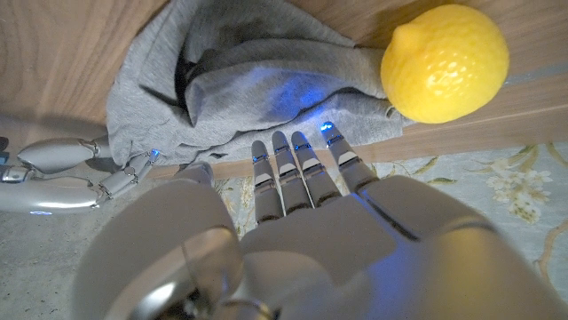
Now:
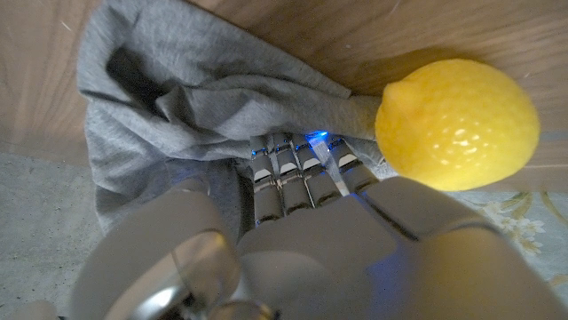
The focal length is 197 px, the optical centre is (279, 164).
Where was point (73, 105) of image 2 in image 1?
[96, 88]
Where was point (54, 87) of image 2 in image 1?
[82, 67]
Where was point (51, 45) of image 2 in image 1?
[88, 15]
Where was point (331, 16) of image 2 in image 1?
out of view
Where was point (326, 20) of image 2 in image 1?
out of view
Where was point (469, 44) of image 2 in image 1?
out of view
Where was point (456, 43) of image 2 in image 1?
out of view
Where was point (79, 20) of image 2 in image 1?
out of view
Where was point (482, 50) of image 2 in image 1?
out of view
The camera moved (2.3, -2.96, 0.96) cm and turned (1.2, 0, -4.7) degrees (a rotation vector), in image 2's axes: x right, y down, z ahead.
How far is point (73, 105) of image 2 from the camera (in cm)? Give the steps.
In image 1: (96, 88)
Lens distortion: small, but non-square pixels can throw off triangulation
Estimated depth ≈ 20.2 cm
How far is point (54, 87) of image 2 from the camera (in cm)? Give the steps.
In image 1: (82, 67)
Lens distortion: small, but non-square pixels can throw off triangulation
Estimated depth ≈ 16.9 cm
